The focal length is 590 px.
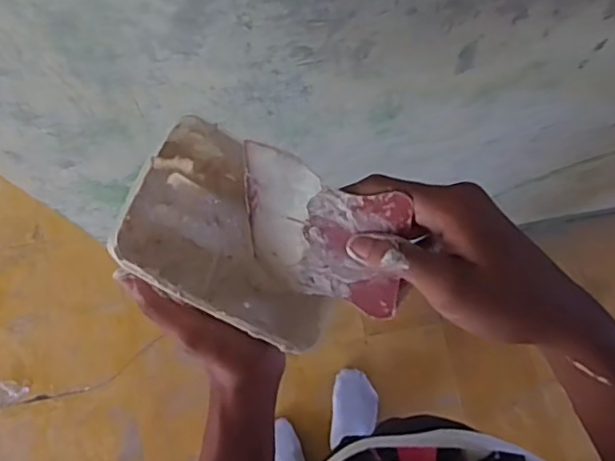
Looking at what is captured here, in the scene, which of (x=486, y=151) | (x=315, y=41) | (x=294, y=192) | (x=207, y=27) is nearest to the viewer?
(x=294, y=192)

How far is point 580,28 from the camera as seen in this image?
0.528 metres

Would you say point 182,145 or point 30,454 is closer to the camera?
point 182,145

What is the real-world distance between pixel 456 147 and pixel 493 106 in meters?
0.122

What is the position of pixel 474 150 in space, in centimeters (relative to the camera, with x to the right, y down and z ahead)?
(23.1, -11.6, 83.5)

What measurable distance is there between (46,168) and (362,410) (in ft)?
3.636

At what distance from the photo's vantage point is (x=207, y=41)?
418mm

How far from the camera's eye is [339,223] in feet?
1.197

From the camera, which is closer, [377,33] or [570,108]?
[377,33]

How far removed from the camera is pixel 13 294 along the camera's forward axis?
5.166 ft

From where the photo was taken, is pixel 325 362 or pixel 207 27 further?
pixel 325 362

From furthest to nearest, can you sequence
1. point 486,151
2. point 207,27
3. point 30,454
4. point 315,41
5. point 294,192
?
1. point 30,454
2. point 486,151
3. point 315,41
4. point 207,27
5. point 294,192

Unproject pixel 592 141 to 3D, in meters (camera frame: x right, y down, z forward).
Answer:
(0.434, -0.142, 0.927)

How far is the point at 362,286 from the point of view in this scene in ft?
1.273

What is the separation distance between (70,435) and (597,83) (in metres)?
1.408

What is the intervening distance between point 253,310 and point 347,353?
4.065ft

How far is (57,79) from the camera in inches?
16.76

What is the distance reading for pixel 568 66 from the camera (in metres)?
0.614

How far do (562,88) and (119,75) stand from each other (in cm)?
48.8

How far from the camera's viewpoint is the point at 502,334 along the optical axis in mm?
335

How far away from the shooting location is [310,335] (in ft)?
1.406

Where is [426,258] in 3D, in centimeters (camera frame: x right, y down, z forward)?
(6.5, 1.4, 33.6)

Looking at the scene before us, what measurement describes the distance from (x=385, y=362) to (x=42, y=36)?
1394 millimetres
